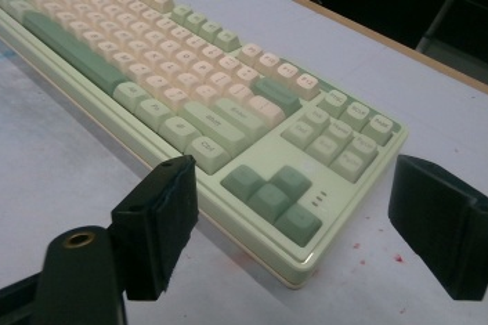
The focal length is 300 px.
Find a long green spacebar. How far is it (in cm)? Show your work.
Position in the image: (72, 50)
Edge pixels: (64, 60), (79, 41)
Span in the image = sqrt((79 - 64)^2 + (60 - 41)^2) = 24 px
Real span: about 1.8 cm
Depth = focal length * real span / span in the image = 300 * 1.8 / 24 = 22.5 cm
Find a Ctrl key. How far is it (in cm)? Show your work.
Position in the image: (210, 155)
Edge pixels: (194, 141), (221, 167)
Span in the image = sqrt((221 - 194)^2 + (167 - 141)^2) = 37 px
Real span: about 2.2 cm
Depth = focal length * real span / span in the image = 300 * 2.2 / 37 = 17.8 cm
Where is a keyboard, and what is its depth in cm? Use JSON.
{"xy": [194, 93], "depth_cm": 20.9}
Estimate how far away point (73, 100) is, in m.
0.213
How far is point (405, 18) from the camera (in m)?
1.502
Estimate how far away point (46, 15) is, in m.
0.246
